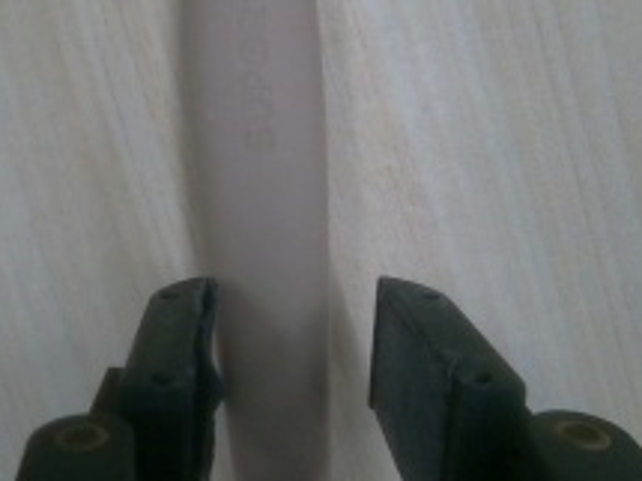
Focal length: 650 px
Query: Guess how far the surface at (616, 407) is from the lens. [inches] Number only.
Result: 5.3
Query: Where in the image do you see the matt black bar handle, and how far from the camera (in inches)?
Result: Not in this picture.
